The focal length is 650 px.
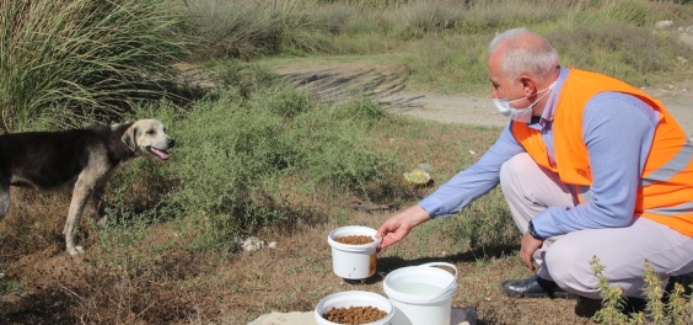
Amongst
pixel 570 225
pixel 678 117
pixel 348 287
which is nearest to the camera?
pixel 570 225

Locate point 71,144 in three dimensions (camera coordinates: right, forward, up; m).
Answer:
(-2.03, 4.82, 0.13)

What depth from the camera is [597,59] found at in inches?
486

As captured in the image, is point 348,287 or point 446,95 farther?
point 446,95

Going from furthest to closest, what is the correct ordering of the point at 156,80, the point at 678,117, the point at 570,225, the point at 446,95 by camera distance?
the point at 446,95 > the point at 678,117 > the point at 156,80 > the point at 570,225

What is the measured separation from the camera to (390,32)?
729 inches

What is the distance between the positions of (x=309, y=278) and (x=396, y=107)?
6.68m

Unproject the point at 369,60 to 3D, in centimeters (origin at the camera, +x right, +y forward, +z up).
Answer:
(51, 1469, 228)

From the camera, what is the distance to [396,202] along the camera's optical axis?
5504 mm

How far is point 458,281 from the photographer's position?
393 cm

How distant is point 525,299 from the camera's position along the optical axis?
373cm

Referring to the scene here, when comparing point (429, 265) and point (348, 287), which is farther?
point (348, 287)

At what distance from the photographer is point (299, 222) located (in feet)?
15.6

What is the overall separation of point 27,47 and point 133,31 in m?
1.12

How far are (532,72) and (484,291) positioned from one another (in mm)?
1392

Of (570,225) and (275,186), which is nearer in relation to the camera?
(570,225)

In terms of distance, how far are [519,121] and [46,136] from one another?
335cm

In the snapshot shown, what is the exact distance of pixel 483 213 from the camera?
181 inches

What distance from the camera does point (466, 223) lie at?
4.46 metres

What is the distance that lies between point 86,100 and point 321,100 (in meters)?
4.14

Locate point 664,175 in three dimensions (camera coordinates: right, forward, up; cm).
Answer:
(144, 298, -6)

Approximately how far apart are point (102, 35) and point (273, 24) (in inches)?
331

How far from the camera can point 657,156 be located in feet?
9.72
